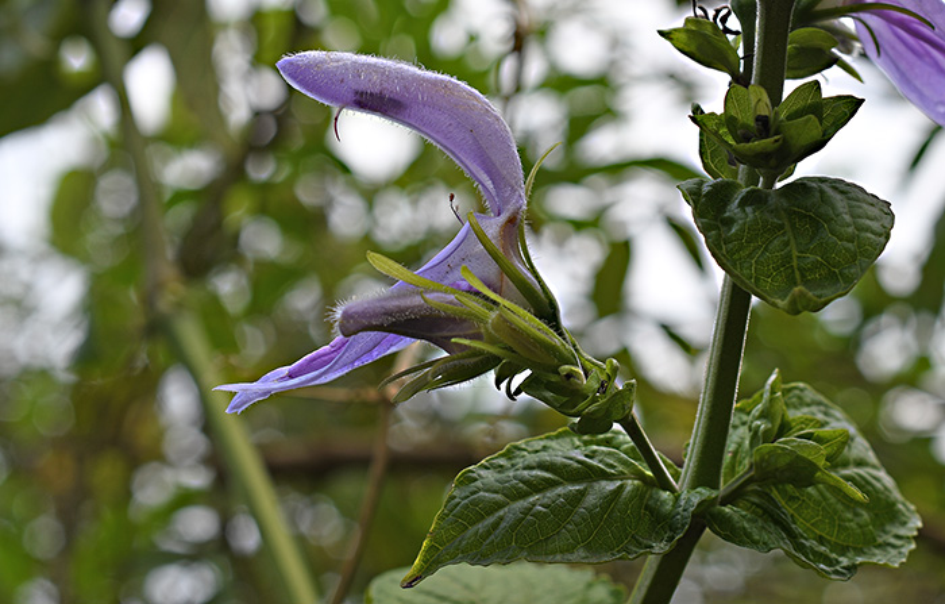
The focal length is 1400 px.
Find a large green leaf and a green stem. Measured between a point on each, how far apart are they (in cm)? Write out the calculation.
Large green leaf: at (555, 507), depth ≈ 16.0 cm
Green stem: at (717, 389), depth ≈ 16.2 cm
Offset in the image plane ≈ 2.3 cm
Depth offset = 16.2 − 16.0 = 0.2 cm
Total distance = √(offset in the image plane² + depth offset²) = √(2.3² + 0.2²) = 2.3 cm
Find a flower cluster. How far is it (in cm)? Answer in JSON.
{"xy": [465, 274], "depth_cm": 15.6}
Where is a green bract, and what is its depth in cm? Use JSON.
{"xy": [790, 237], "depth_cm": 15.1}
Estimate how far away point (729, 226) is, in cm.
15.2
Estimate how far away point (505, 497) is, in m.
0.159
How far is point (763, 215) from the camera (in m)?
0.153
